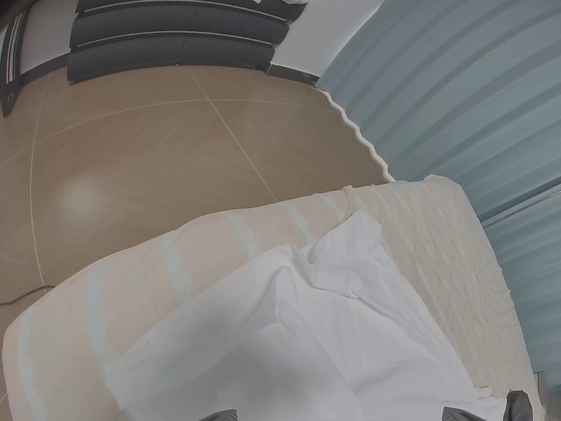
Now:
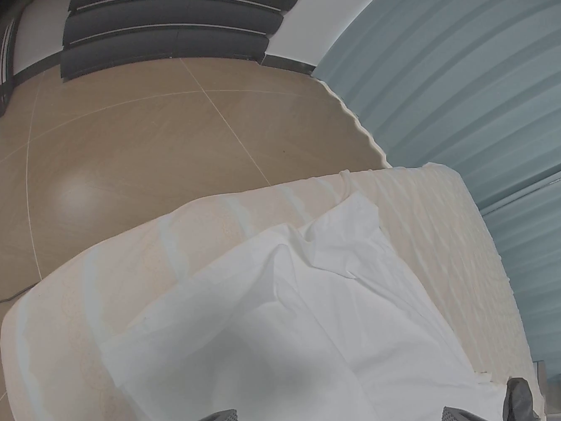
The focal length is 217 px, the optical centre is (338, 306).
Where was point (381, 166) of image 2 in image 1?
[383, 179]
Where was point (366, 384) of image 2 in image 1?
[366, 403]
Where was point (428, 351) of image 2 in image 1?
[428, 368]
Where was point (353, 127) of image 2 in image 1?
[355, 138]
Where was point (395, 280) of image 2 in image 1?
[396, 298]
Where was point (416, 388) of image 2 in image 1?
[415, 406]
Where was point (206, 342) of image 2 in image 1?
[209, 365]
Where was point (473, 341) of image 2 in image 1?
[473, 356]
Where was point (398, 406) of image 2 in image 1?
out of view
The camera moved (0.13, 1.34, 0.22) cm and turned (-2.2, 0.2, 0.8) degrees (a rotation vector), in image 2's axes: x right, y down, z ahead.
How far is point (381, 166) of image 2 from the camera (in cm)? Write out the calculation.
Match in image 1: (383, 179)
Lens distortion: too large to triangulate
Depth by eye ≈ 133.0 cm
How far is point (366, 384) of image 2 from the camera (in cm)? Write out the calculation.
Match in image 1: (366, 403)
Lens distortion: too large to triangulate
Depth by eye ≈ 23.6 cm
